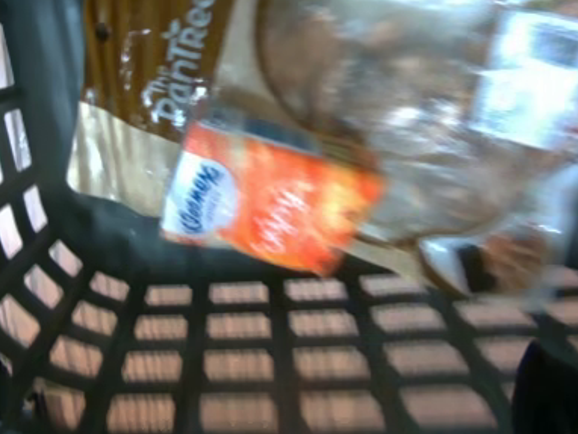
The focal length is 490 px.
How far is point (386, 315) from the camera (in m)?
0.214
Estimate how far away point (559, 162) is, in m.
0.203
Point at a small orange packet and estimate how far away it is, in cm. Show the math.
Position in the image: (277, 189)
Edges: (177, 167), (363, 220)
Span in pixels = sqrt((363 - 177)^2 + (220 - 167)^2) = 193 px
True span: about 7.1 cm
Distance = focal length * true span / span in pixels = 490 * 7.1 / 193 = 18.0 cm
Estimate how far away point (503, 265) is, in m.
0.218
